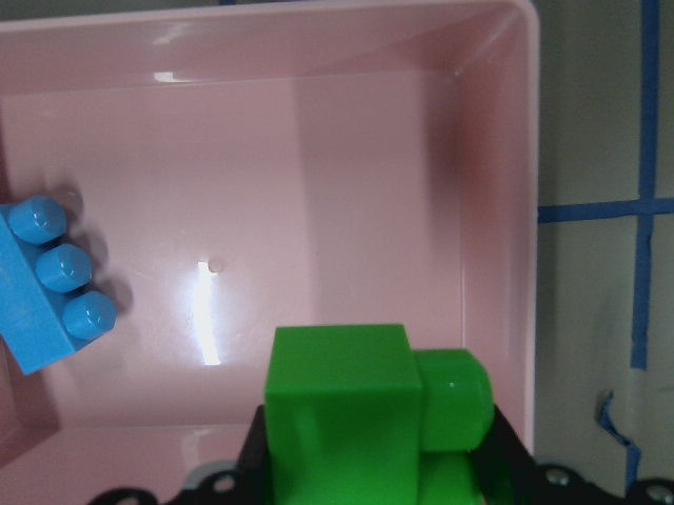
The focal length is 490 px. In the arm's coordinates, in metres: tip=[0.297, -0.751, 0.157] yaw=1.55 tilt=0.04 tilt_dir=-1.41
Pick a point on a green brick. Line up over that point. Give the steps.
Green brick: at (349, 404)
Spot straight below the gripper: (375, 428)
Error right in the picture ≈ -0.007 m
Error up in the picture ≈ 0.027 m
Picture right, in the arm's axes = (cos(yaw), sin(yaw)) = (cos(1.55), sin(1.55)) = (0.021, 1.000)
Picture up, in the arm's axes = (-sin(yaw), cos(yaw)) = (-1.000, 0.021)
Move = error right × picture right + error up × picture up = -0.007 × (0.021, 1.000) + 0.027 × (-1.000, 0.021) = (-0.027, -0.006) m
Target = tip + move = (0.297, -0.751) + (-0.027, -0.006) = (0.270, -0.757) m
Length of the move = √((-0.027)² + (-0.006)²) = 0.028 m
Lined up before moving (within 0.02 m)? 0.028 ≥ 0.02, so no
